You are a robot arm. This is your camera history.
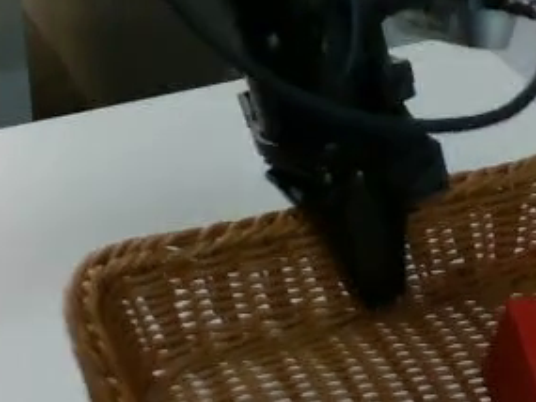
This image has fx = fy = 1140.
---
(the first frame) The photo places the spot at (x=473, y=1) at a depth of 0.512 m.
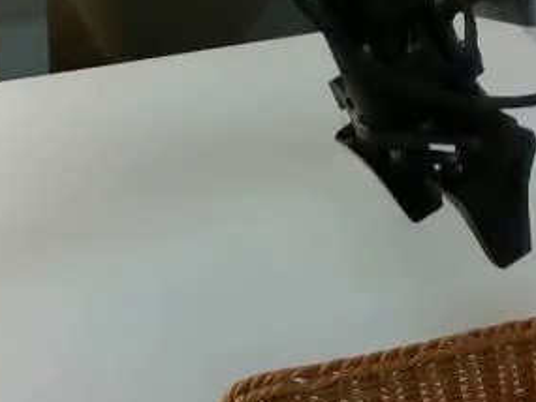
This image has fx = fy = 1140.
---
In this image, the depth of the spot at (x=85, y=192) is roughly 0.801 m.
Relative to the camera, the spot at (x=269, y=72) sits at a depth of 0.942 m.
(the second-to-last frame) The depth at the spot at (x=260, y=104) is 0.485 m.
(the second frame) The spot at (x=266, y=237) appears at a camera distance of 0.784 m.
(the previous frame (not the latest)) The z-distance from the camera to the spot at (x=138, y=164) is 0.879 m.
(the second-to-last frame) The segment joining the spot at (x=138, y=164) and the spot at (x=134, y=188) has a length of 0.032 m.
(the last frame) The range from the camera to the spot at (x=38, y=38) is 1.359 m.
